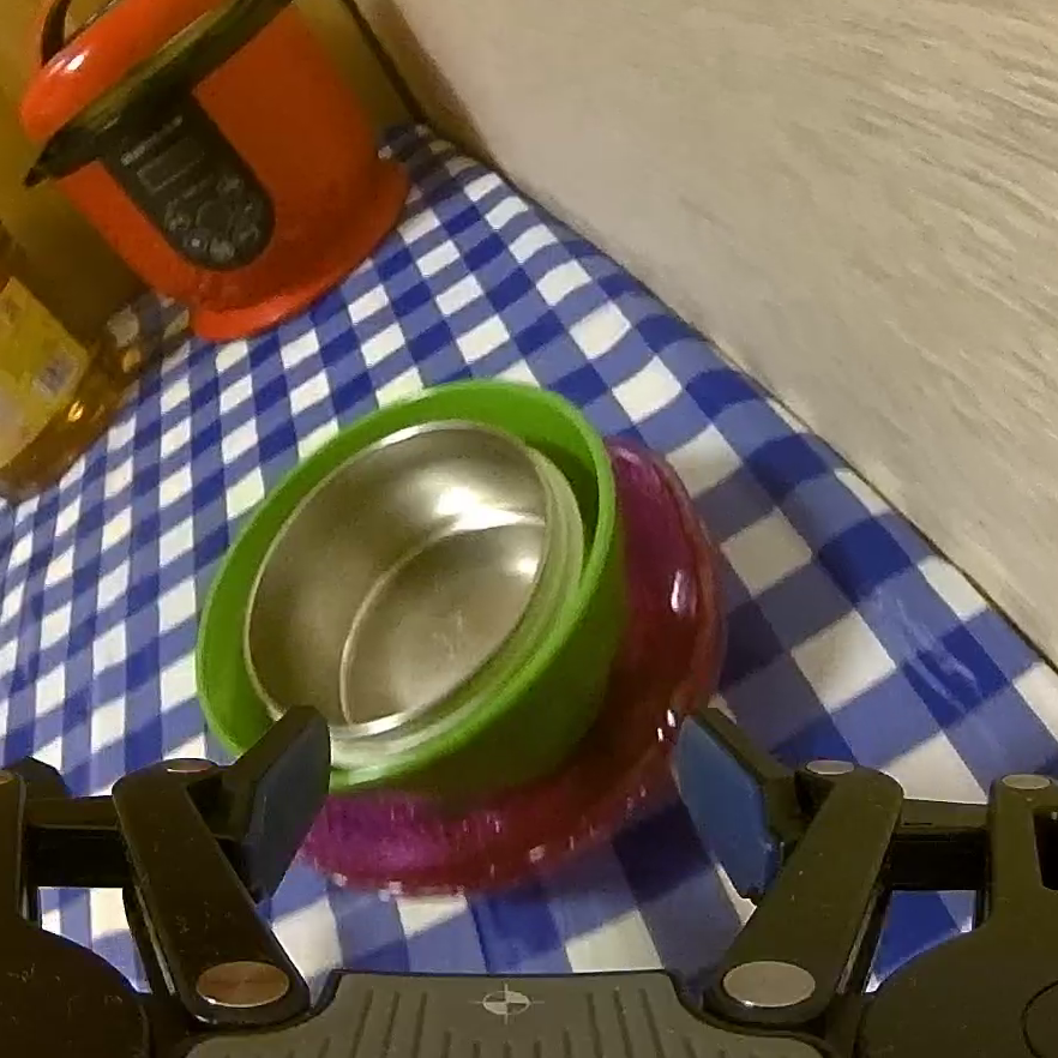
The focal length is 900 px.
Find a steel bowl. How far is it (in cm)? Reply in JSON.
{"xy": [402, 571], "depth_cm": 32.3}
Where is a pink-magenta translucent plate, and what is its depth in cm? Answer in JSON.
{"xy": [402, 842], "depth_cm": 27.8}
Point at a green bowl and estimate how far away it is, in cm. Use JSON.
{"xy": [522, 728], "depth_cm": 23.2}
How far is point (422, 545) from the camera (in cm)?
32.1
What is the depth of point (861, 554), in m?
0.297
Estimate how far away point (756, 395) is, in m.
0.369
